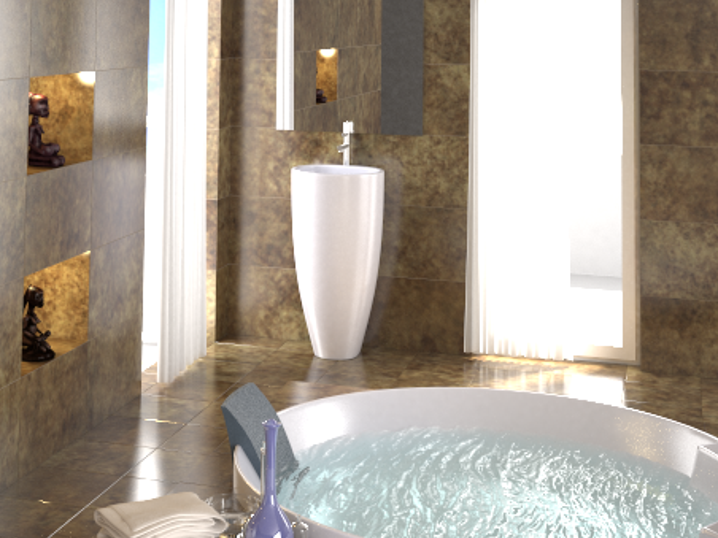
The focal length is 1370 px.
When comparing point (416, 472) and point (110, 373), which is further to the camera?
point (110, 373)

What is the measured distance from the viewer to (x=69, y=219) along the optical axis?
5382mm

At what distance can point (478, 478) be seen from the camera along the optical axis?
5162 millimetres

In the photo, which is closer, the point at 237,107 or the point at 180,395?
the point at 180,395

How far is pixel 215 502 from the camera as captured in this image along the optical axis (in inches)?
178

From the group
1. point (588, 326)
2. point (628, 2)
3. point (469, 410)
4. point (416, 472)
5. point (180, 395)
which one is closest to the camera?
point (416, 472)

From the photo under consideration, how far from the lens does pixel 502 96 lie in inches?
271

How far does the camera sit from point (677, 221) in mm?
6847

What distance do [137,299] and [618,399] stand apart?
2167 millimetres

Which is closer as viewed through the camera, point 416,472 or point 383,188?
point 416,472

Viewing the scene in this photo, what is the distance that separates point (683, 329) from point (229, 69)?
2544 mm

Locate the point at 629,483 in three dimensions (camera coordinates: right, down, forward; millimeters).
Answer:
(922, 697, 5189)

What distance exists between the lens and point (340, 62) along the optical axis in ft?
23.2

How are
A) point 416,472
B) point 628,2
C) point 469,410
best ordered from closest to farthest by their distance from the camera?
point 416,472 < point 469,410 < point 628,2

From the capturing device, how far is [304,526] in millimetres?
4275

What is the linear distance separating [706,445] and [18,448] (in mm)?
2410

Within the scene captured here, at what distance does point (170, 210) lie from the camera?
20.7 ft

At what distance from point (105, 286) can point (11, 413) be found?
2.83 ft

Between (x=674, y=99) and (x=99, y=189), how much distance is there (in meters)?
2.84

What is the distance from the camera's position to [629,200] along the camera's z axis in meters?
6.98

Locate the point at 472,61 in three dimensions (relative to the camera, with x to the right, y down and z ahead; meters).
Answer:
(0.57, -1.02, 6.88)

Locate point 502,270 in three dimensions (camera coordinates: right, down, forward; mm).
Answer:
(699, -10, 7035)

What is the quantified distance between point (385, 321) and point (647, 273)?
131 centimetres
